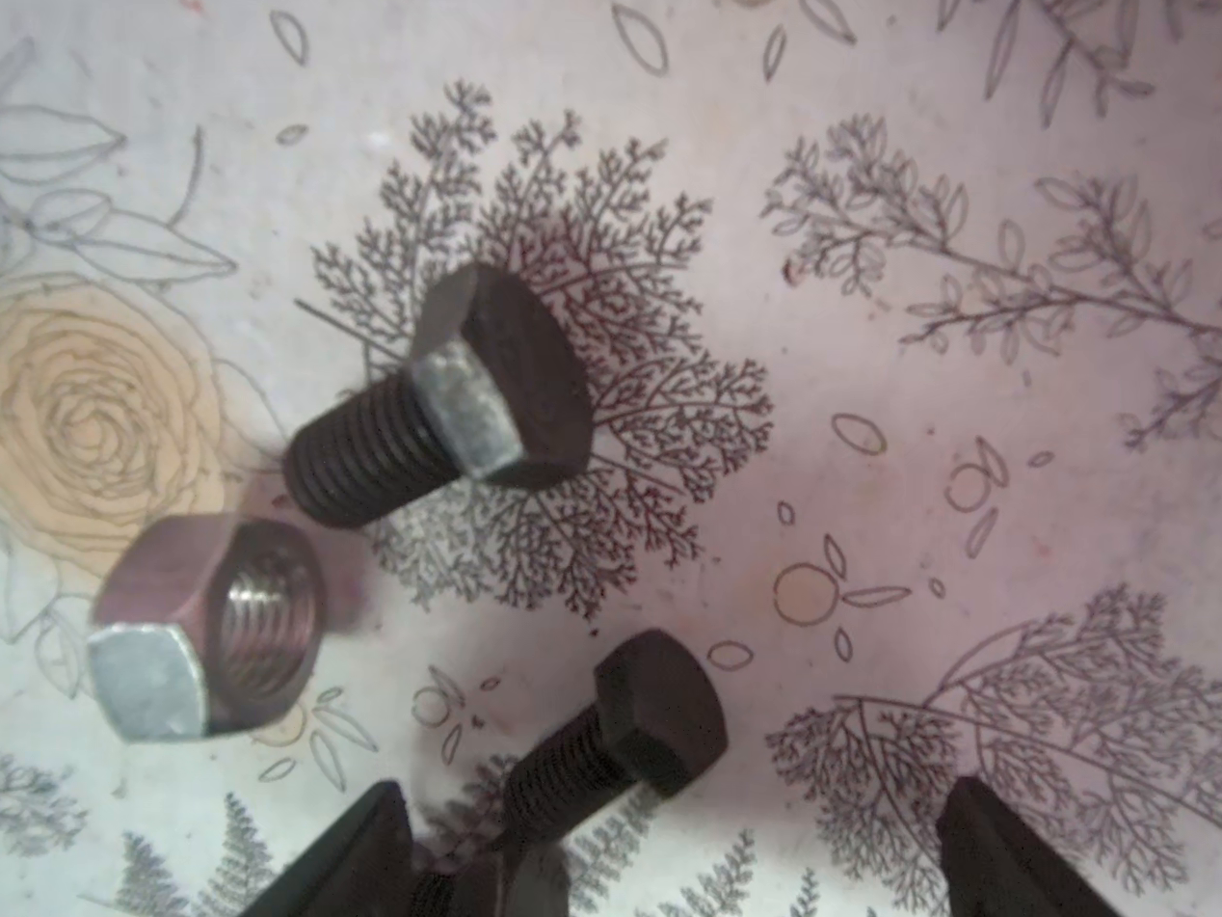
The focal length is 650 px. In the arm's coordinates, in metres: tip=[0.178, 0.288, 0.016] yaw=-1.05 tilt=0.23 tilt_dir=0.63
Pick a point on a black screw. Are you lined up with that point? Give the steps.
Black screw: at (652, 728)
Spot straight below the gripper: (672, 788)
Gap right in the picture ~ -0.002 m
Gap up in the picture ~ 0.023 m
Picture right, in the arm's axes = (cos(yaw), sin(yaw)) = (cos(-1.05), sin(-1.05)) = (0.498, -0.867)
Picture up, in the arm's axes = (-sin(yaw), cos(yaw)) = (0.867, 0.498)
Move = gap right * picture right + gap up * picture up = -0.002 * (0.498, -0.867) + 0.023 * (0.867, 0.498) = (0.019, 0.013) m
New position = tip + move = (0.178, 0.288) + (0.019, 0.013) = (0.197, 0.301) m
Distance to move = sqrt(0.019**2 + 0.013**2) = 0.023 m
Lined up (within 0.02 m)? 0.023 >= 0.02, so no
